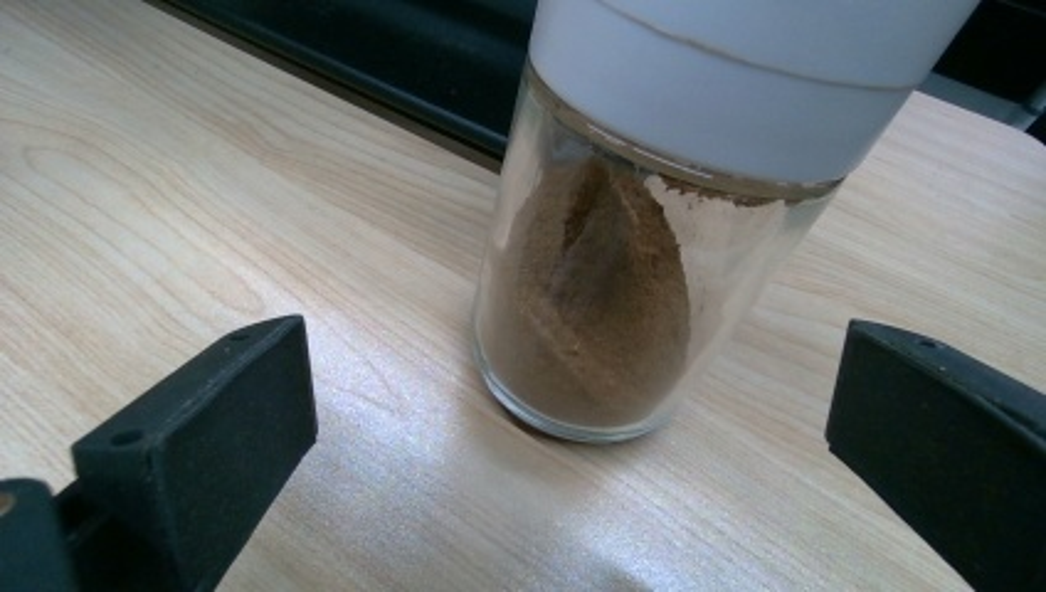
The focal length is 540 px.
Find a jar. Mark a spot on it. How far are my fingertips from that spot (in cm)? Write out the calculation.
Where the fingertips would meet: pixel (564, 337), depth ≈ 11.2 cm
Jar: pixel (694, 131), depth ≈ 7.1 cm
Ahead = object depth − fingertip depth = 7.1 − 11.2 = -4.1 cm
Right of the fingertips ≈ 1.4 cm
Down from the fingertips ≈ -3.0 cm
Distance = √(ahead² + right² + down²) = √((-4.1)² + 1.4² + (-3.0)²) = 5.3 cm
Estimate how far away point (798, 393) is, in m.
0.163
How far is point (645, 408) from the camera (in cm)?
12.3
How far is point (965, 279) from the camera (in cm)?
23.1
